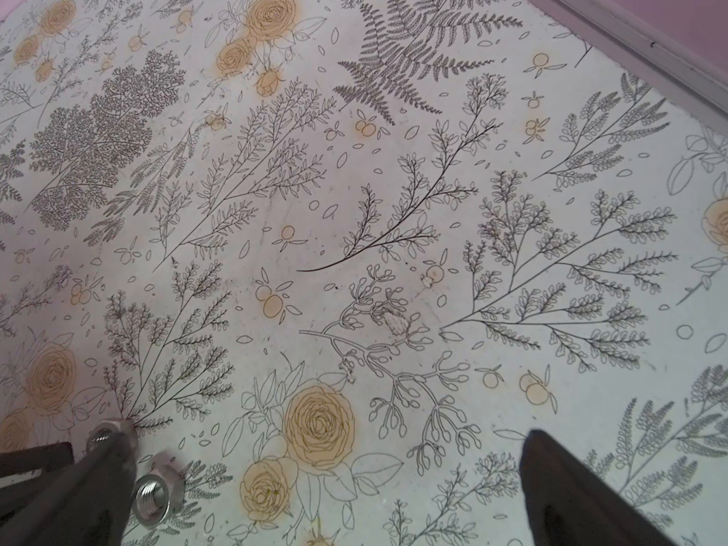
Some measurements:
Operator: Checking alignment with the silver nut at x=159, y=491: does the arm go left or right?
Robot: left
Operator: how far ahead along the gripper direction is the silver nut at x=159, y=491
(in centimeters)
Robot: roughly 7.4 cm
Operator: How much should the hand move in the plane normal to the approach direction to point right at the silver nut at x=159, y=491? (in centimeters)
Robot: left: 9.4 cm, down: 13.0 cm
